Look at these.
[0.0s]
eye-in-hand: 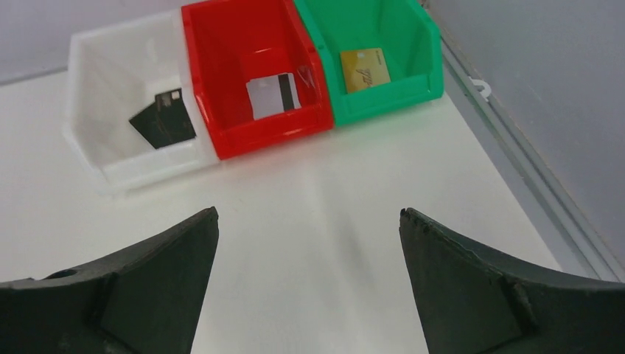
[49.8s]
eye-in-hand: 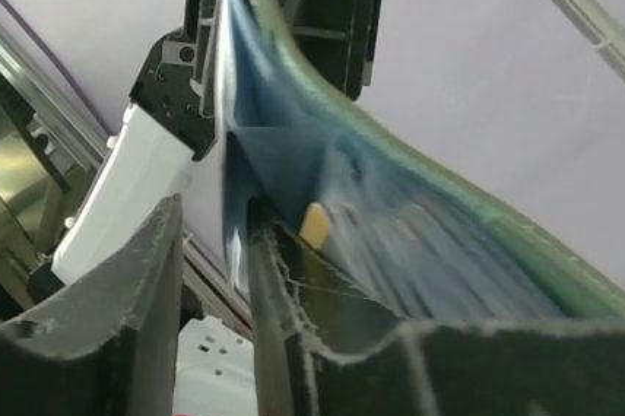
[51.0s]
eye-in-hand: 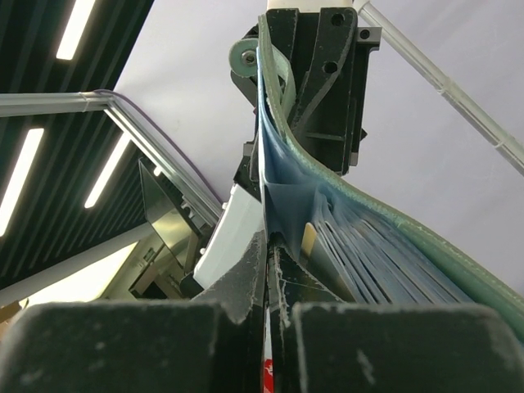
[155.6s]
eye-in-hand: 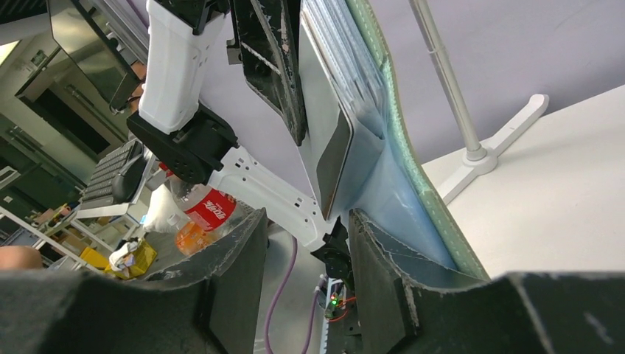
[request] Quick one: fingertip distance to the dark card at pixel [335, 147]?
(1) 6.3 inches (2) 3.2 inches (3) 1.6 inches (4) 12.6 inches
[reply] (3) 1.6 inches
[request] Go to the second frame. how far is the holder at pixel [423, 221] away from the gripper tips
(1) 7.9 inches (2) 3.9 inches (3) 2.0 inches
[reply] (3) 2.0 inches
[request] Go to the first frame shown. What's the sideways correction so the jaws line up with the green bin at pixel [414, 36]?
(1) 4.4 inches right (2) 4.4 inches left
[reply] (1) 4.4 inches right
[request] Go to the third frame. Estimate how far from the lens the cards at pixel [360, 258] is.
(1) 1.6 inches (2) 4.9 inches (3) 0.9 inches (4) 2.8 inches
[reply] (2) 4.9 inches
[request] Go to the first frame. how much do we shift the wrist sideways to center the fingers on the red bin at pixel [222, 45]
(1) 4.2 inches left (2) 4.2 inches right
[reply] (1) 4.2 inches left
